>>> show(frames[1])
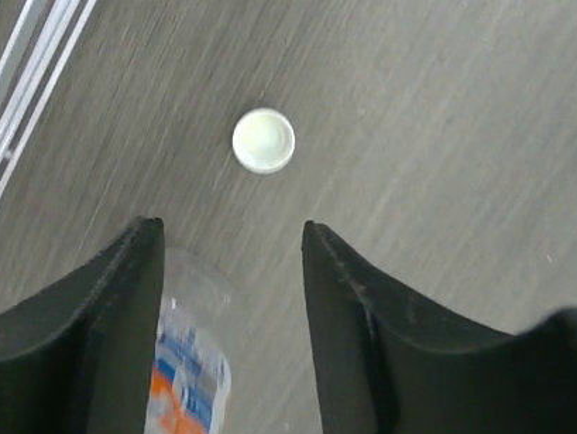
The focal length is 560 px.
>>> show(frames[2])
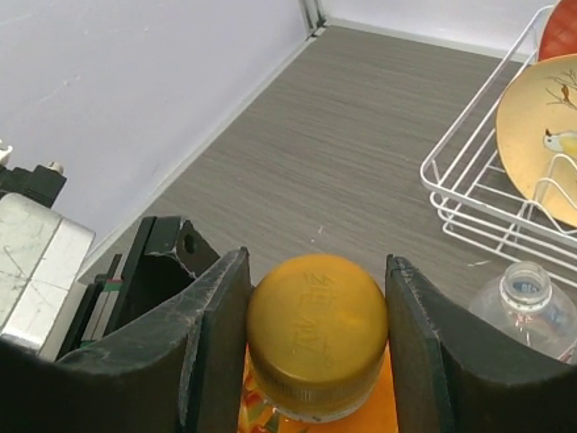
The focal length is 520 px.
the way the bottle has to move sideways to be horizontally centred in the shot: left.
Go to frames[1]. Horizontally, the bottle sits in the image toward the left.
